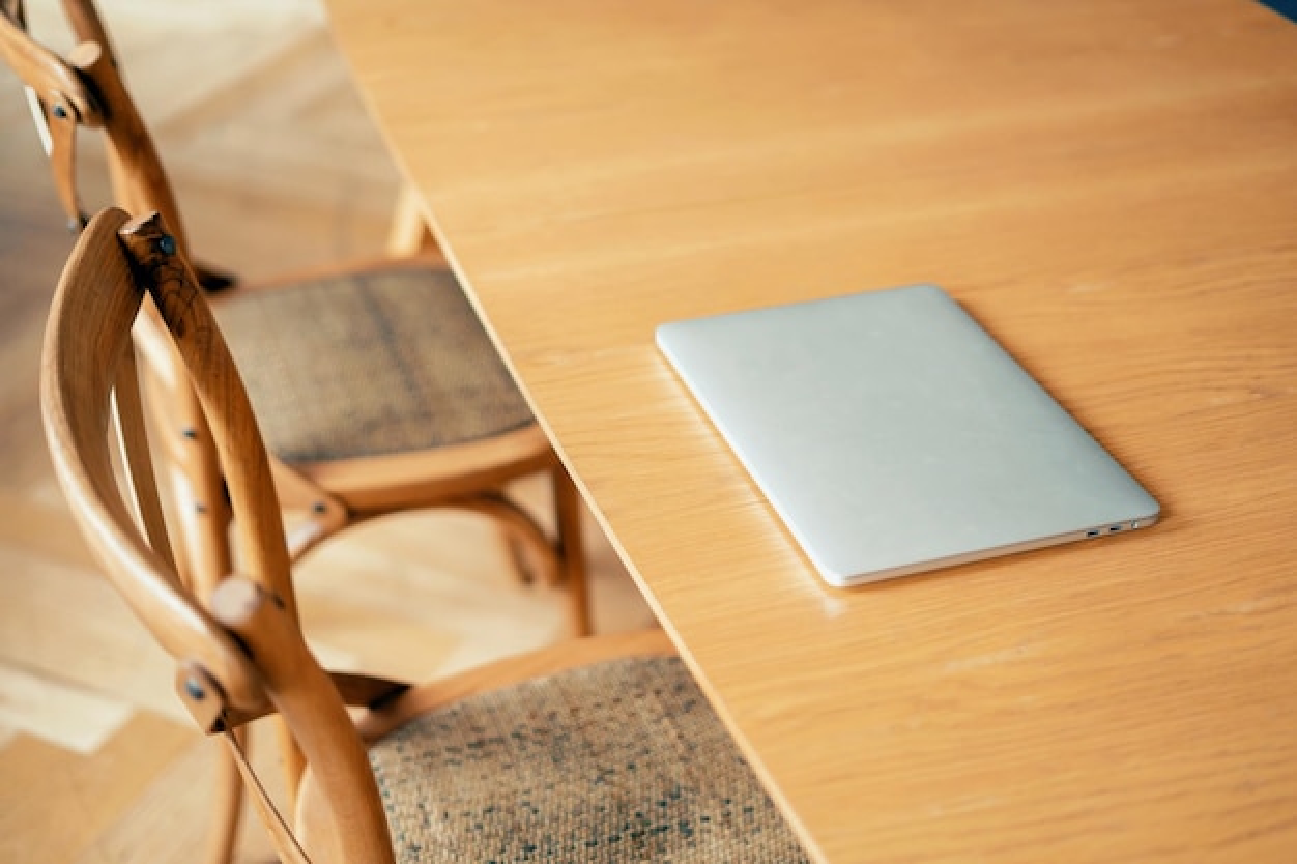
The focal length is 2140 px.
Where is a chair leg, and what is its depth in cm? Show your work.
Position in the image: (572, 552)
Edges: (560, 465), (583, 635)
Apparent size = √((583 − 560)² + (635 − 465)²) = 172 px
Physical size ≈ 17.6 cm
Depth = focal length × physical size / apparent size = 2140 × 17.6 / 172 = 219.0 cm
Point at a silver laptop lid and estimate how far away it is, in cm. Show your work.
Position in the image: (898, 432)
Edges: (657, 340), (1150, 523)
Apparent size = √((1150 − 657)² + (523 − 340)²) = 526 px
Physical size ≈ 36.8 cm
Depth = focal length × physical size / apparent size = 2140 × 36.8 / 526 = 149.7 cm
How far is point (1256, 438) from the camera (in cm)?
153.7
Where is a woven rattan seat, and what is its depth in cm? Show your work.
Position in the image: (369, 365)
Edges: (233, 349), (514, 386)
Apparent size = √((514 − 233)² + (386 − 349)²) = 283 px
Physical size ≈ 27.0 cm
Depth = focal length × physical size / apparent size = 2140 × 27.0 / 283 = 204.2 cm
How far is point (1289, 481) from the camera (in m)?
1.503
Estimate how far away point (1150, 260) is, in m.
1.707
